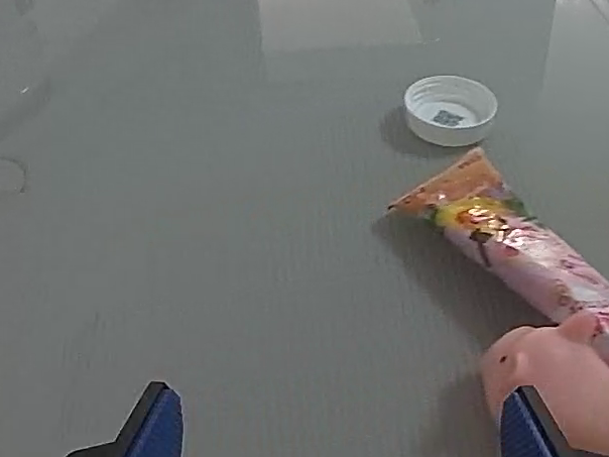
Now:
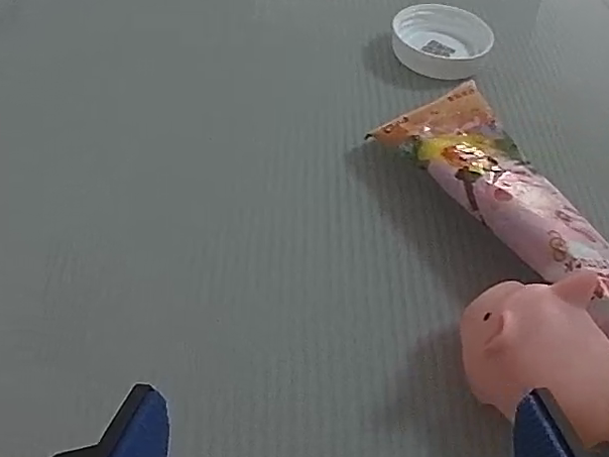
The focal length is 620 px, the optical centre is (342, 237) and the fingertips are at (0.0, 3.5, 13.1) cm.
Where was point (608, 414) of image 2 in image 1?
out of view
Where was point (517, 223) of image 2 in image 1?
[526, 275]
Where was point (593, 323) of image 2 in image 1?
[596, 356]
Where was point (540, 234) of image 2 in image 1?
[546, 283]
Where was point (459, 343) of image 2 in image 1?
[482, 384]
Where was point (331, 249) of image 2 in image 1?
[365, 311]
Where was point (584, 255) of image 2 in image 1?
[586, 298]
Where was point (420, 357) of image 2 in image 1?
[449, 400]
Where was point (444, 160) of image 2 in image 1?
[458, 225]
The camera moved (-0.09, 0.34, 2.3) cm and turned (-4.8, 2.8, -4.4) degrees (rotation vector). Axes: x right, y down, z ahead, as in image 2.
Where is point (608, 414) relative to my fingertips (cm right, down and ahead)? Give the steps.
Match in image 1: out of view, so can't triangulate
Depth by eye ≈ 12.4 cm
Right of the camera ≈ 5.9 cm
Down from the camera ≈ 3.9 cm
From the fingertips = (right, down, depth) − fingertips = (5.9, 3.9, 12.4) − (0.0, 3.5, 13.1) = (5.9, 0.4, -0.7) cm
If I closed now, would that point be between the fingertips? no
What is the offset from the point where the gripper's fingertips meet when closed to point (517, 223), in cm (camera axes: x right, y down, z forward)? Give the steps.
Match in image 1: (526, 275)
Lens distortion: small
Corrected for the turn = (526, 275) rotated by (4.8, -2.8, 4.4) degrees = (492, 236)
Shift in x = 492 − 517 = -25 px
Pixels from centre = 492 − 342 = 150 px
Depth = (focal length × move right − pixels from centre × move ahead) ÷ shift = (620 × (-0.09) − 150 × 2.3) ÷ (-25) = (-55.8 − 345) ÷ (-25) = -400.8 ÷ (-25) = 16.0 cm
Right of the camera = (x − centre x) × depth ÷ focal length = (517 − 342) × 16.0 ÷ 620 = 4.5 cm
Down from the camera = (y − centre y) × depth ÷ focal length = (223 − 237) × 16.0 ÷ 620 = -0.4 cm
From the fingertips = (right, down, depth) − fingertips = (4.5, -0.4, 16.0) − (0.0, 3.5, 13.1) = (4.5, -3.9, 2.9) cm
If I closed now, would that point be between the fingertips? no
